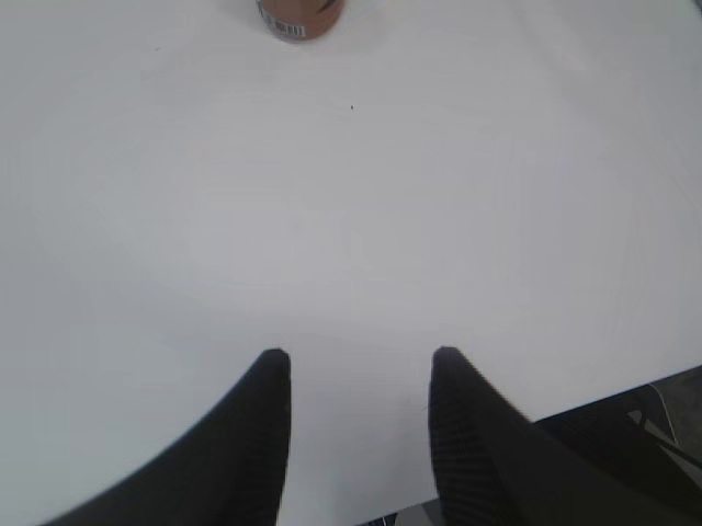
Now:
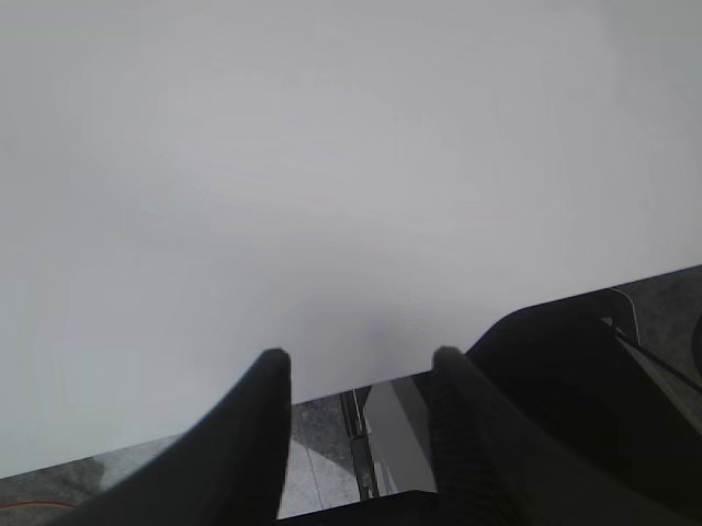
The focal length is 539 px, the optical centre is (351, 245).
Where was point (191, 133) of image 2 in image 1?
[207, 274]
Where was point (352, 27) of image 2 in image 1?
[349, 171]
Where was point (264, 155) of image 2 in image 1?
[275, 289]
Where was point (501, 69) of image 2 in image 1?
[487, 196]
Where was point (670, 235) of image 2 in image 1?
[672, 338]
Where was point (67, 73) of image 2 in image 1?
[95, 231]
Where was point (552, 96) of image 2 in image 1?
[537, 217]
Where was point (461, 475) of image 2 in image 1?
on the gripper
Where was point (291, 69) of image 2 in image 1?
[296, 211]
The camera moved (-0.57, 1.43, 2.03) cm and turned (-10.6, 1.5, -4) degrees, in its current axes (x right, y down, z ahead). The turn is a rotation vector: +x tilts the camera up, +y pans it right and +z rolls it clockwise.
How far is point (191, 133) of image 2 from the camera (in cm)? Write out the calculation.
In image 1: (207, 274)
Lens distortion: small
With the camera's turn undone = (207, 274) rotated by (10.6, -1.5, 4) degrees = (192, 163)
Parallax in y = 163 - 133 = 30 px
Pixels from centre = 163 - 245 = -82 px
Depth = (focal length * move down - pixels from centre * move ahead) / parallax = (539 * 1.43 - (-82) * 2.03) / 30 = (770.77 - (-166.46)) / 30 = 937.23 / 30 = 31.2 cm
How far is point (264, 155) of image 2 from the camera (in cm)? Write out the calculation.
In image 1: (275, 289)
Lens distortion: small
With the camera's turn undone = (275, 289) rotated by (10.6, -1.5, 4) degrees = (261, 183)
Parallax in y = 183 - 155 = 28 px
Pixels from centre = 183 - 245 = -62 px
Depth = (focal length * move down - pixels from centre * move ahead) / parallax = (539 * 1.43 - (-62) * 2.03) / 28 = (770.77 - (-125.86)) / 28 = 896.63 / 28 = 32.0 cm
